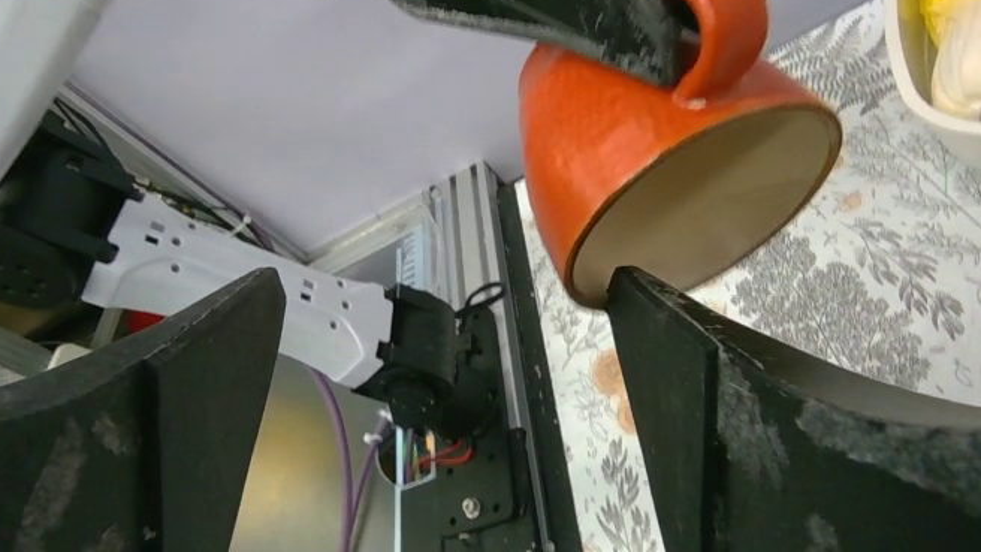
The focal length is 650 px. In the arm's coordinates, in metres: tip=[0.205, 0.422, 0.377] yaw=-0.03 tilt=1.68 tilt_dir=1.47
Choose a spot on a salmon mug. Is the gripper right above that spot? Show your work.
Salmon mug: at (630, 148)
Going straight down, the gripper lands: below the picture
Error right in the picture ≈ 0.051 m
Error up in the picture ≈ -0.003 m
Picture right, in the arm's axes = (cos(yaw), sin(yaw)) = (cos(-0.03), sin(-0.03)) = (1.000, -0.030)
Picture up, in the arm's axes = (-sin(yaw), cos(yaw)) = (0.030, 1.000)
Move = error right × picture right + error up × picture up = 0.051 × (1.000, -0.030) + (-0.003) × (0.030, 1.000) = (0.051, -0.005) m
New position = tip + move = (0.205, 0.422) + (0.051, -0.005) = (0.256, 0.417) m
Length of the move = √(0.051² + (-0.005)²) = 0.051 m
Lined up (within 0.02 m)? 0.051 ≥ 0.02, so no
